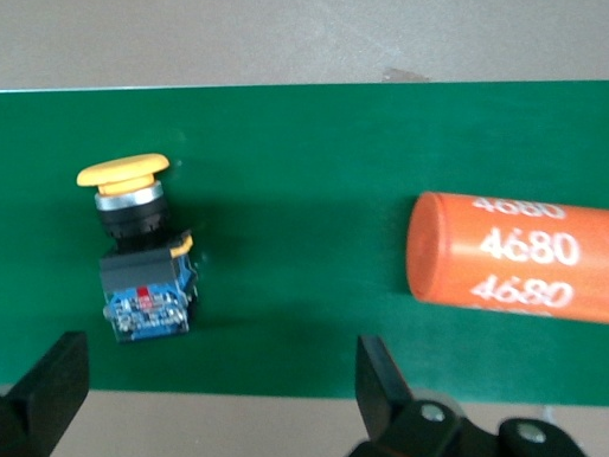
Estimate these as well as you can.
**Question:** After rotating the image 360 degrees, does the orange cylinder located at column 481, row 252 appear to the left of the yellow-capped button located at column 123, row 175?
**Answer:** no

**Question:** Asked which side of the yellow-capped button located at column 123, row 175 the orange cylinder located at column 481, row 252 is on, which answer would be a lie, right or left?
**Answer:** left

